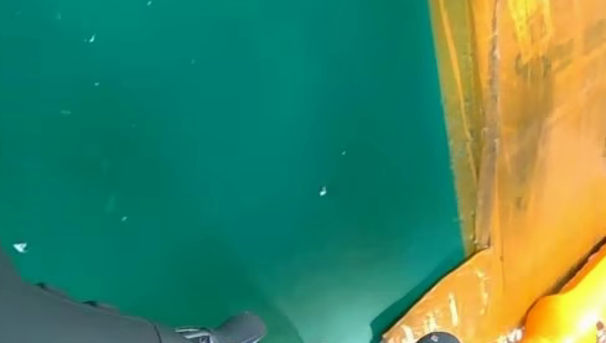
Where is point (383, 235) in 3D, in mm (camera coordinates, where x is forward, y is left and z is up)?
(343, -53, -42)

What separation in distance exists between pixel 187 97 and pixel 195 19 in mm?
33

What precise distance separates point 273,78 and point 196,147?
49mm

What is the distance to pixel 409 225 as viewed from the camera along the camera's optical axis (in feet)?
1.164

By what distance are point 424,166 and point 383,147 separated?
41 mm

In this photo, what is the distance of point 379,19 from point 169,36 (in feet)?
0.369

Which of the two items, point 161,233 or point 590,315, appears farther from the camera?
point 590,315

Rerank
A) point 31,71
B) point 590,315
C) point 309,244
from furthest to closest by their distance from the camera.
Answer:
point 590,315 → point 309,244 → point 31,71

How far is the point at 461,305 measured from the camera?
41.6 cm

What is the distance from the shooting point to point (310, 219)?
30.4 cm

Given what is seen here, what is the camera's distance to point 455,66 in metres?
0.323

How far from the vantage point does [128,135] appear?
0.763ft

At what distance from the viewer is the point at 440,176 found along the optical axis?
353mm

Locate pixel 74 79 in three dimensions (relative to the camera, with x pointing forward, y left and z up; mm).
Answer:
(214, 88, 35)

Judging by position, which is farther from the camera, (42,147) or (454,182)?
(454,182)

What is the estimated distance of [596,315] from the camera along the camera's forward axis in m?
0.436

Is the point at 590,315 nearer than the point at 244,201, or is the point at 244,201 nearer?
the point at 244,201

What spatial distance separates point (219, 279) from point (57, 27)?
14.2cm

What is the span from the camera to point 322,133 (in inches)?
11.35

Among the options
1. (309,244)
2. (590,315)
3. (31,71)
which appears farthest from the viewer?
(590,315)

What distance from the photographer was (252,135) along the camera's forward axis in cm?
26.5

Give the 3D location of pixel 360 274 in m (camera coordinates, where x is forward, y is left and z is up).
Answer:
(0.344, -0.038, -0.068)

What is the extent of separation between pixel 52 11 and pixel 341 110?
144 mm
